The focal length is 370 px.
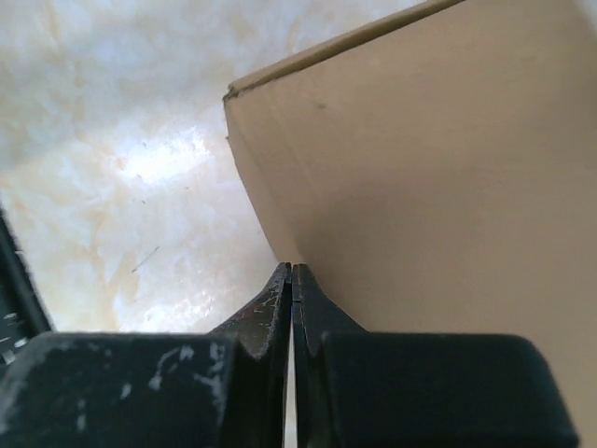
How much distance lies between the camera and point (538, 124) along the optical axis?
16.4 cm

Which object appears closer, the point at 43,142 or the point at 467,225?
the point at 467,225

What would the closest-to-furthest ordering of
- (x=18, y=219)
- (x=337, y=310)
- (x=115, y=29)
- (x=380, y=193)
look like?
(x=337, y=310), (x=380, y=193), (x=18, y=219), (x=115, y=29)

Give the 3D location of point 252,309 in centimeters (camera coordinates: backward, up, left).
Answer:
(-9.6, -2.2, 1.2)

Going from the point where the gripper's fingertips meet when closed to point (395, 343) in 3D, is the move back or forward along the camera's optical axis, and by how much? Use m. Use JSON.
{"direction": "back", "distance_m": 0.115}

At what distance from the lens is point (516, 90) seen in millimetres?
165

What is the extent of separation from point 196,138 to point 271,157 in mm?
88

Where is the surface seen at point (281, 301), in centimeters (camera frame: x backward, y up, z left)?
(-10.3, -2.1, 0.5)

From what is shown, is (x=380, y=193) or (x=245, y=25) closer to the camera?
(x=380, y=193)

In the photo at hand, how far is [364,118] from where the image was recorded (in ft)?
0.509

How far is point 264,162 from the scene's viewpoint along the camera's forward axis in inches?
5.89

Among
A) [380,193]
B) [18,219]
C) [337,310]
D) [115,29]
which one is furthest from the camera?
[115,29]

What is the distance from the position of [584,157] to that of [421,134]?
0.254 ft

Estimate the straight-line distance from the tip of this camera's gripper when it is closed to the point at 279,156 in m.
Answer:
0.049

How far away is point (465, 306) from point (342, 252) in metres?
0.056

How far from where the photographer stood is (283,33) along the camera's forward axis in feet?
0.761

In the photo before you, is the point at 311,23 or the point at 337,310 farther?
the point at 311,23

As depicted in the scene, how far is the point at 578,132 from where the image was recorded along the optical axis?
16.5cm

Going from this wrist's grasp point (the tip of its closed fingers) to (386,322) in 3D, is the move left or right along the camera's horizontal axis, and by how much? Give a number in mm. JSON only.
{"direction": "right", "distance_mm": 39}

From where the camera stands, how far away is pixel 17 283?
199 mm

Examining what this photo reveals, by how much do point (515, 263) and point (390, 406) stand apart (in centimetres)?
14.9

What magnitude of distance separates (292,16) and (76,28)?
0.134 metres

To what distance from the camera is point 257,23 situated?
0.760ft

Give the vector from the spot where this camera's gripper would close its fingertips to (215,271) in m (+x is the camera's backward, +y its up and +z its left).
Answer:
(-0.059, -0.005, 0.043)

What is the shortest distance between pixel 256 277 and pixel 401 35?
142 mm

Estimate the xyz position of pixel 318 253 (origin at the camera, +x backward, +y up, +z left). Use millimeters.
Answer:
(-147, -11, -8)

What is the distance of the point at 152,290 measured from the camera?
204 millimetres
